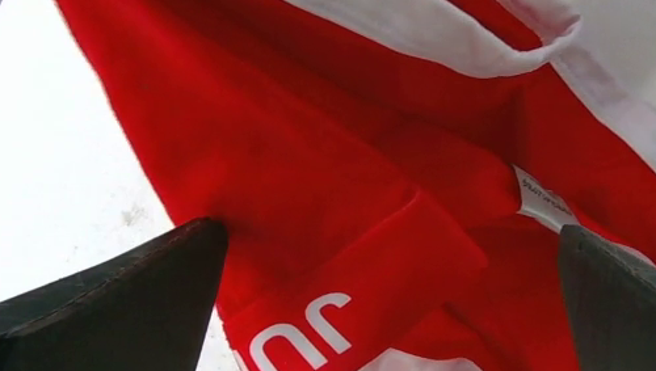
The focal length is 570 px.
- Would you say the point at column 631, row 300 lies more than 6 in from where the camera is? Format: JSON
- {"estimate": false}
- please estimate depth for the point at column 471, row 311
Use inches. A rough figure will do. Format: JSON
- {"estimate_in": 10}
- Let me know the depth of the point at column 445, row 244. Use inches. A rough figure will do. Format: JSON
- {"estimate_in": 6}
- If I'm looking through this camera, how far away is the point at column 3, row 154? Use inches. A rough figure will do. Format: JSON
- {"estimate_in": 20}
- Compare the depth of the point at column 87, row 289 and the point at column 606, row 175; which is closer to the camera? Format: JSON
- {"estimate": "point at column 87, row 289"}
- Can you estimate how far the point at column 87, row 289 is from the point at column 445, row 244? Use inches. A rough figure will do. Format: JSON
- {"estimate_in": 3}
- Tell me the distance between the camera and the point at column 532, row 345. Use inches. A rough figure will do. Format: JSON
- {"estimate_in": 10}
